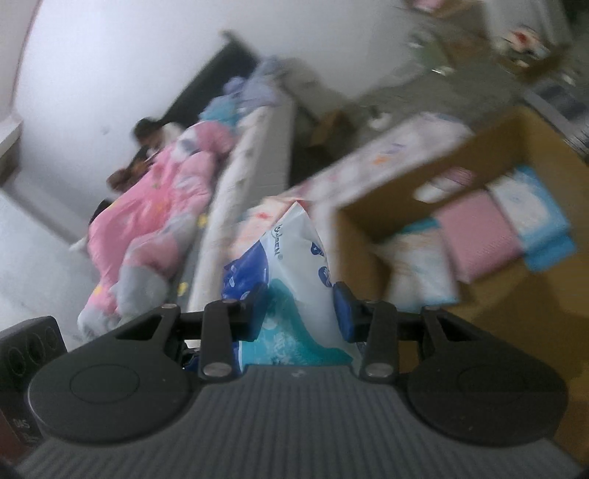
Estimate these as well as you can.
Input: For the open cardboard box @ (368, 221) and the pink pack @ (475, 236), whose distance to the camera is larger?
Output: the open cardboard box
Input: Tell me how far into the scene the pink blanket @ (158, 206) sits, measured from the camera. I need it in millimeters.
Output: roughly 1183 millimeters
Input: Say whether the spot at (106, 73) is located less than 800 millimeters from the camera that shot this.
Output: no
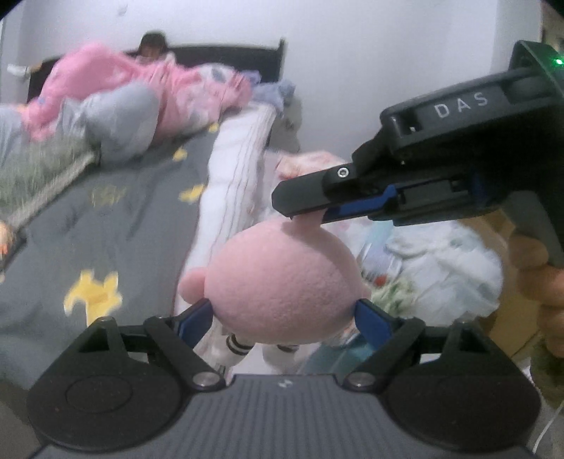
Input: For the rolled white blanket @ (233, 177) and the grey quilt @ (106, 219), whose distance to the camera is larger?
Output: the rolled white blanket
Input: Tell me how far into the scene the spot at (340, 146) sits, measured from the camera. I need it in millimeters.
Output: roughly 1965 millimeters
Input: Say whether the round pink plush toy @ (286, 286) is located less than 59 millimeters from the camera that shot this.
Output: no
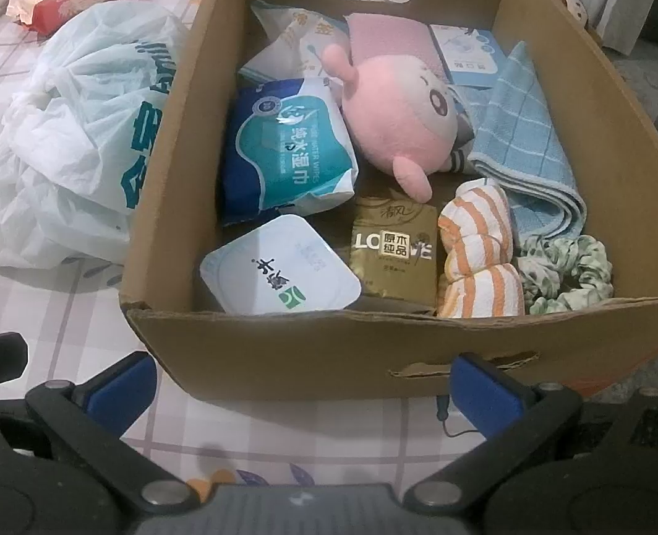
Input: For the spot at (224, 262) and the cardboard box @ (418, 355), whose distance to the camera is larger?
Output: the spot at (224, 262)
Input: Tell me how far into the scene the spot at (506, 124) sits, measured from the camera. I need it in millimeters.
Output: roughly 320 millimeters
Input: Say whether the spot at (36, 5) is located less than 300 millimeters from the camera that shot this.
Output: no
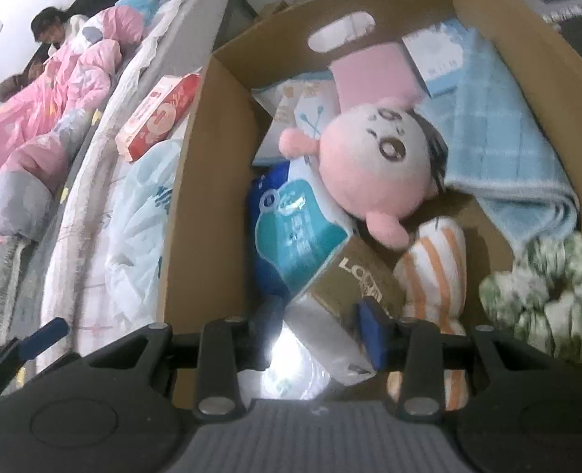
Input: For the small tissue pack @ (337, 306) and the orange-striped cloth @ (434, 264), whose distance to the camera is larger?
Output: the orange-striped cloth
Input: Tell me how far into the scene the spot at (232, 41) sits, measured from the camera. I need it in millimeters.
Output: roughly 333 millimeters
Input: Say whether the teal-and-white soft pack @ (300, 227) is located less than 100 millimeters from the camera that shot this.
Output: no
